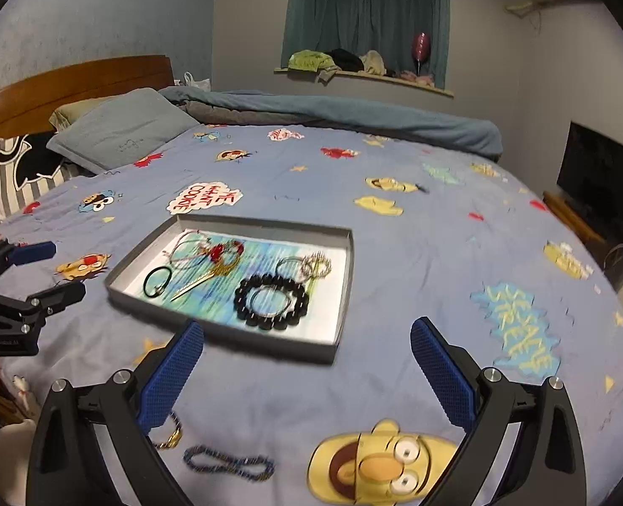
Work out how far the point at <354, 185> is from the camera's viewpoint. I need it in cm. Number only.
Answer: 58.2
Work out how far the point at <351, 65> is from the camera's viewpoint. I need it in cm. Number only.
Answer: 187.9
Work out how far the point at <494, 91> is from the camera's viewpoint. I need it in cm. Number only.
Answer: 158.6
